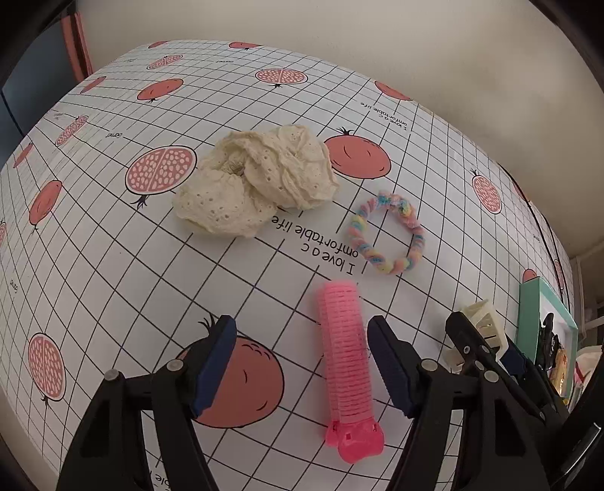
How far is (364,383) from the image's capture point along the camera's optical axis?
107mm

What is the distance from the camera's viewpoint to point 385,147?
21.5cm

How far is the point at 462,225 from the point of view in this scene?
7.70 inches

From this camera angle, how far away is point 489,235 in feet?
0.66

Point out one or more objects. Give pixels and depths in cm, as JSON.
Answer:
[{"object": "pink roller", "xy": [345, 362], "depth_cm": 11.1}]

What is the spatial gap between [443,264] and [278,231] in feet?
0.47

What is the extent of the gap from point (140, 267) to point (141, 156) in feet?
0.39

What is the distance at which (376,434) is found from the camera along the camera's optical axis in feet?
0.31

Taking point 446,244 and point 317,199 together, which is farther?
point 446,244

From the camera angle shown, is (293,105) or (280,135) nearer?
(280,135)

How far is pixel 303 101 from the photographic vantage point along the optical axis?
225 millimetres

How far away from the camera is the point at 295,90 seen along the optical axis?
0.23 m

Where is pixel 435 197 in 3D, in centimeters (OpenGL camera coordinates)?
(13.6, 6.3, -20.1)

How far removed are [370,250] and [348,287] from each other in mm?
30

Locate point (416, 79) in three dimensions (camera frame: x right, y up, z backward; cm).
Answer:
(21.6, 33.5, -29.4)

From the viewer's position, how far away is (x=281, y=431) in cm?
11.4

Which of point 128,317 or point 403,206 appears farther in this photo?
point 403,206
